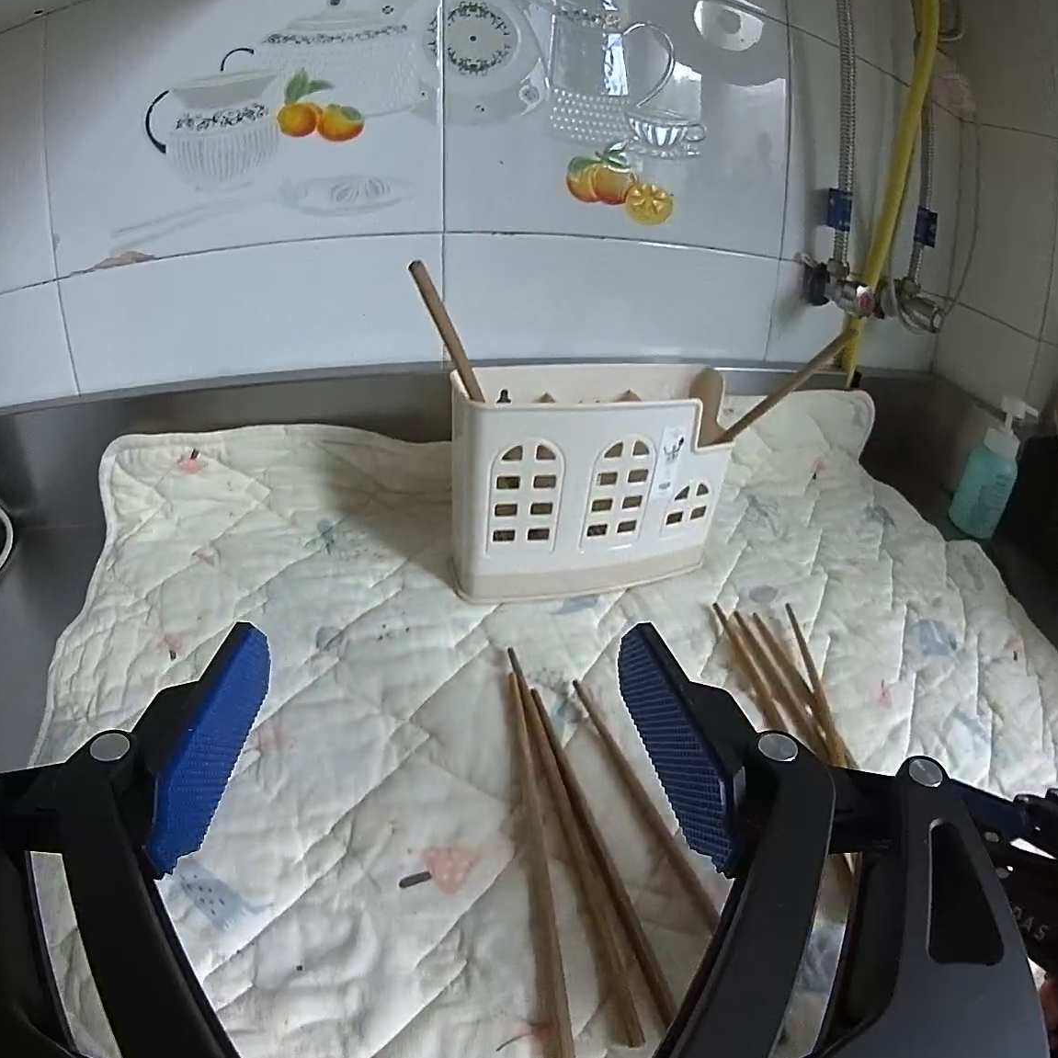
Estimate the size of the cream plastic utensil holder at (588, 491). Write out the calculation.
Real size ≈ 15.7 cm
Opposite edges: (589, 365), (592, 592)
Apparent size = √((592 - 589)² + (592 - 365)²) = 227 px
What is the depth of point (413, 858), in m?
0.217
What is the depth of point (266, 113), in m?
0.348
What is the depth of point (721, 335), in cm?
49.2
